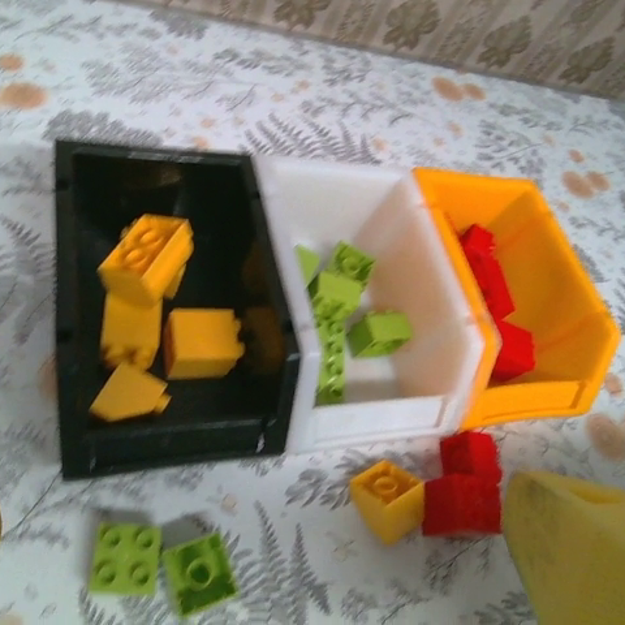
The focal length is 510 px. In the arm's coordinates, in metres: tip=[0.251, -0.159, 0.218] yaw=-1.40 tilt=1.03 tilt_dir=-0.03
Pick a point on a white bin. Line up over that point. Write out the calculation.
White bin: pixel (380, 418)
Going straight down, the gripper lands at: (131, 572)
Error right in the image ≈ 0.136 m
Error up in the image ≈ 0.083 m
Image right, in the arm's axes = (cos(yaw), sin(yaw)) = (cos(-1.40), sin(-1.40)) = (0.170, -0.985)
Image up, in the arm's axes = (-sin(yaw), cos(yaw)) = (0.985, 0.170)
Move = error right × image right + error up × image up = 0.136 × (0.170, -0.985) + 0.083 × (0.985, 0.170) = (0.105, -0.120) m
Target = tip + move = (0.251, -0.159) + (0.105, -0.120) = (0.356, -0.279) m
Length of the move = √(0.105² + (-0.120)²) = 0.159 m
Lined up before moving (within 0.02 m)? 0.159 ≥ 0.02, so no
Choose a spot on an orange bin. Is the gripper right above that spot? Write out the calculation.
Orange bin: pixel (561, 293)
Going straight down, the gripper lands at: (131, 572)
Error right in the image ≈ 0.291 m
Error up in the image ≈ 0.185 m
Image right, in the arm's axes = (cos(yaw), sin(yaw)) = (cos(-1.40), sin(-1.40)) = (0.170, -0.985)
Image up, in the arm's axes = (-sin(yaw), cos(yaw)) = (0.985, 0.170)
Move = error right × image right + error up × image up = 0.291 × (0.170, -0.985) + 0.185 × (0.985, 0.170) = (0.232, -0.255) m
Target = tip + move = (0.251, -0.159) + (0.232, -0.255) = (0.483, -0.414) m
Length of the move = √(0.232² + (-0.255)²) = 0.345 m
Lined up (within 0.02 m)? 0.345 ≥ 0.02, so no
